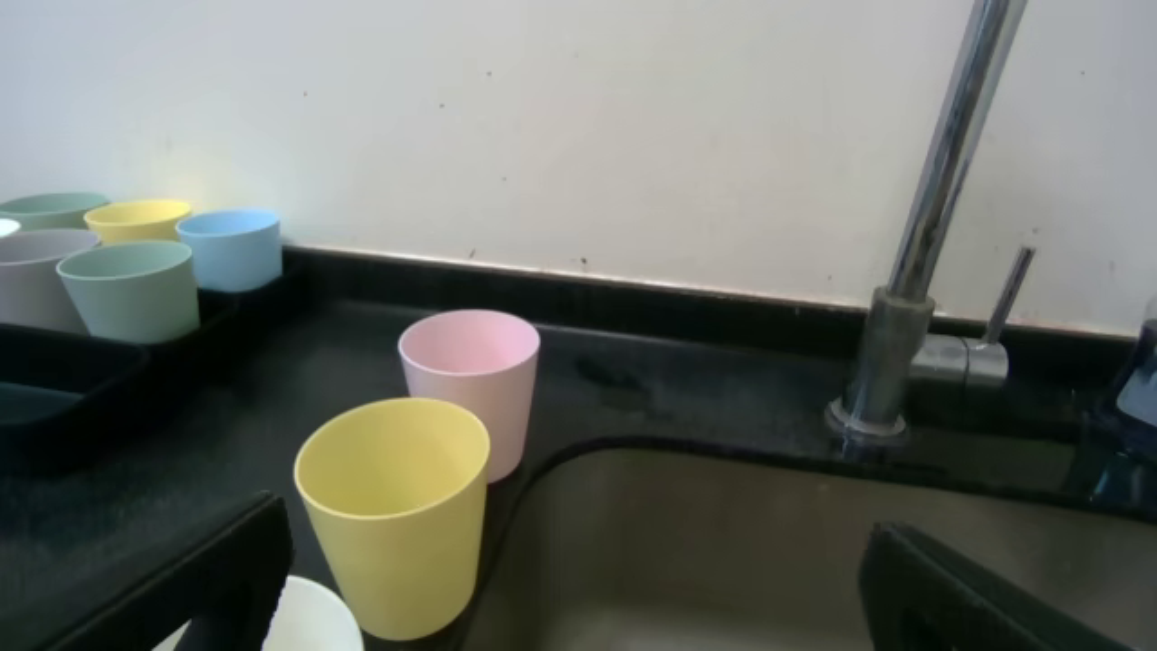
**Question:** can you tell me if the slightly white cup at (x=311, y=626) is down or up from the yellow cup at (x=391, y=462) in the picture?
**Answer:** Down.

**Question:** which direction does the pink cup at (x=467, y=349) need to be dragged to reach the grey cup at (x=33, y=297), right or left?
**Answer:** Left.

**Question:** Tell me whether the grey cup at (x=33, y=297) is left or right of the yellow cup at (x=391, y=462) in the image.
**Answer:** Left.

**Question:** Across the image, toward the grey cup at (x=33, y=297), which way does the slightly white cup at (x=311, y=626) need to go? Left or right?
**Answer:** Left.

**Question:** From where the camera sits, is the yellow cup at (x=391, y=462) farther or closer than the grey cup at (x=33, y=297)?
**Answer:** Closer.

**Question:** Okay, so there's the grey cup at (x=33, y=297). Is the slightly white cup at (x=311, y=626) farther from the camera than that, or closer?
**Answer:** Closer.

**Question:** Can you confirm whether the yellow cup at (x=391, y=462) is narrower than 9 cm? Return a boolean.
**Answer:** True

